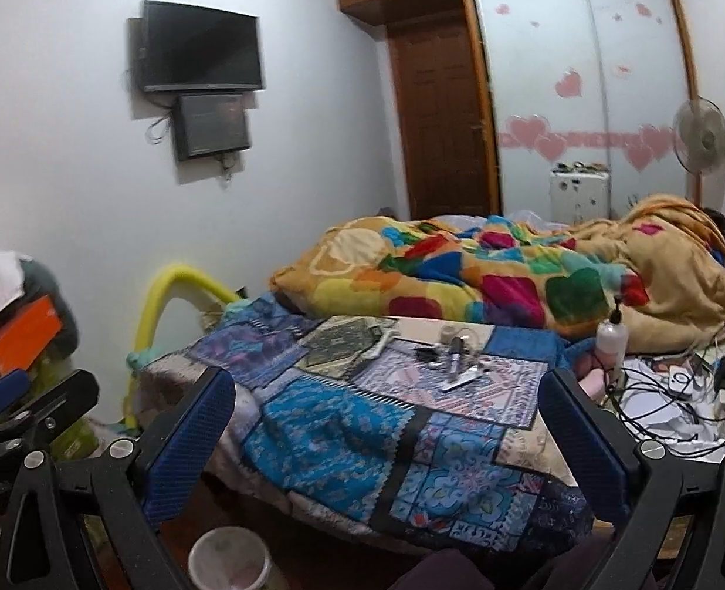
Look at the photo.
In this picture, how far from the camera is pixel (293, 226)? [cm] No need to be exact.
In camera coordinates, pixel (293, 226) has a depth of 207 cm.
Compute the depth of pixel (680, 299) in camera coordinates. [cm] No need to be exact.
Pixel (680, 299) appears at a camera distance of 59 cm.
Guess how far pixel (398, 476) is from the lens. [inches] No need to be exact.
The distance between the lens and pixel (398, 476) is 19 in.
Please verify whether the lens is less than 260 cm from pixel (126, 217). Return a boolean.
True
